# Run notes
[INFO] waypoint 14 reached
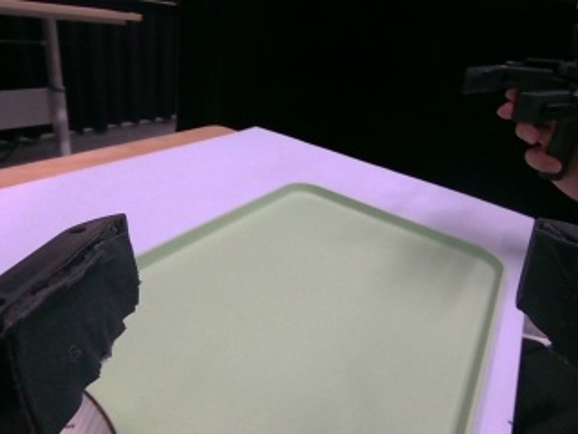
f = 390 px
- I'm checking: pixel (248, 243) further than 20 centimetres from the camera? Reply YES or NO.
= YES
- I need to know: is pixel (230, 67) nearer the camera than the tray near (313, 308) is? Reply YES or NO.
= NO
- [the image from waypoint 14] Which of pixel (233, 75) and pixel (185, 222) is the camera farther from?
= pixel (233, 75)
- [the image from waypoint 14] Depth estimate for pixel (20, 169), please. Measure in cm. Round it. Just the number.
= 50
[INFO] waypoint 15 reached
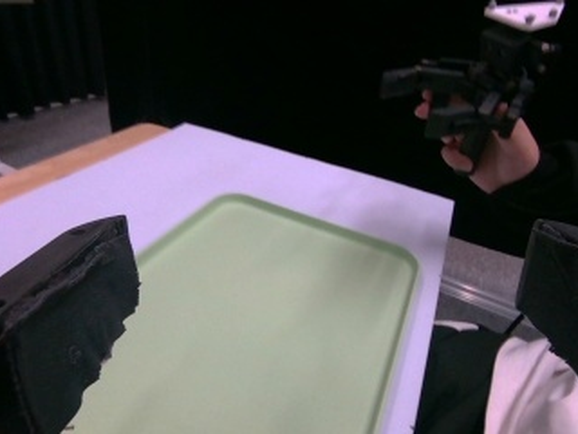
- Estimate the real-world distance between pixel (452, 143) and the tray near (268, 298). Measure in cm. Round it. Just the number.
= 26
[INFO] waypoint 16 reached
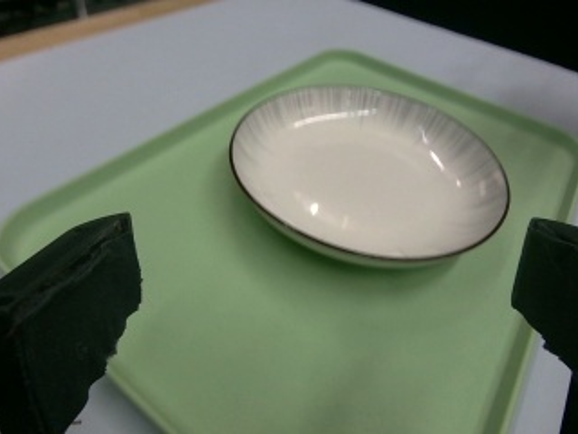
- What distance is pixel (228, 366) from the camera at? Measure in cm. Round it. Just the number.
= 19
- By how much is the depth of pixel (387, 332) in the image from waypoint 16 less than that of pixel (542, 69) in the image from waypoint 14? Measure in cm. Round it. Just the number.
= 17
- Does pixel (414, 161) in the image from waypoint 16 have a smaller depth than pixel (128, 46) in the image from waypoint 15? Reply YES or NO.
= YES
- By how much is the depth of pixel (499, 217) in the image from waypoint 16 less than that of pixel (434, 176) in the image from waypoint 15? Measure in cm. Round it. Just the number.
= 88
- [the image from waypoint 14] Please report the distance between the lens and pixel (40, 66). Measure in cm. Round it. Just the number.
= 195
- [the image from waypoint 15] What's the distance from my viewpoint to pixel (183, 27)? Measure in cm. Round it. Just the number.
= 120
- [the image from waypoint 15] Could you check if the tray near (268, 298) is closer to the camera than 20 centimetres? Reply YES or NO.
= NO
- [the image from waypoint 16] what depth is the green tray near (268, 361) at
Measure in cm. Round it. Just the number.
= 19
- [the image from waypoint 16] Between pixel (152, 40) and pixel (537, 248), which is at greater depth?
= pixel (152, 40)
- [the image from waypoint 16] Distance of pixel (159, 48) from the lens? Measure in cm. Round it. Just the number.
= 42
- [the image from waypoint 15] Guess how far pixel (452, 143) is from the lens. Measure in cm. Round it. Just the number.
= 43
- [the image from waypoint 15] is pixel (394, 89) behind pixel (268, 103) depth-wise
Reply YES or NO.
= NO
